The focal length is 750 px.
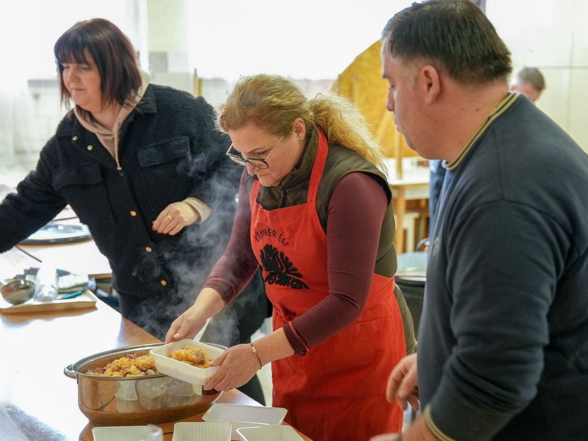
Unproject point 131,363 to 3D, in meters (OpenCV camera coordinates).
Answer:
(-0.37, 0.33, 1.71)

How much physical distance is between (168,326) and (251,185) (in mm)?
713

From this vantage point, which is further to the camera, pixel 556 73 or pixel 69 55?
pixel 556 73

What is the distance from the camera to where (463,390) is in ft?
3.61

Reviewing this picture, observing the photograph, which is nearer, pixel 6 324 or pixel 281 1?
pixel 6 324

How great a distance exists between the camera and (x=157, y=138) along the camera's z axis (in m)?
2.44

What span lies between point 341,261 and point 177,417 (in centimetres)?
50

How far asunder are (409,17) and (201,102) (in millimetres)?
1503

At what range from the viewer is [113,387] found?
1.58 meters

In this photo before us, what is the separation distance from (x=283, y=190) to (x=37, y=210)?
119 centimetres

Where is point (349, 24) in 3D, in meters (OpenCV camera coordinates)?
(0.41, -1.43, 5.48)

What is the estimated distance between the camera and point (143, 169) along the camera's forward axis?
7.95 ft

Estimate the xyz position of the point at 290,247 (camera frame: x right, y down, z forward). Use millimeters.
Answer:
(-9, 66, 1846)

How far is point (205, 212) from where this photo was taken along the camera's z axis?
7.87 ft

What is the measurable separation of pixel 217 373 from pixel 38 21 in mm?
3953

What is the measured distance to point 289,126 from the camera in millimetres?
1791

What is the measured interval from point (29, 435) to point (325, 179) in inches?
33.9

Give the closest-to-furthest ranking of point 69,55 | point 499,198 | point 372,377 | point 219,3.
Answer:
point 499,198
point 372,377
point 69,55
point 219,3

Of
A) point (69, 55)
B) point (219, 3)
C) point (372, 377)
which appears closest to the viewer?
point (372, 377)

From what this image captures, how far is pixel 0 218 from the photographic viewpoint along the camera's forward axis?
261 centimetres

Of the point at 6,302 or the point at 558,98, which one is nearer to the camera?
the point at 6,302

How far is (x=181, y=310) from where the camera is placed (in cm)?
252

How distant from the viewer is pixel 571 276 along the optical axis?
3.63ft
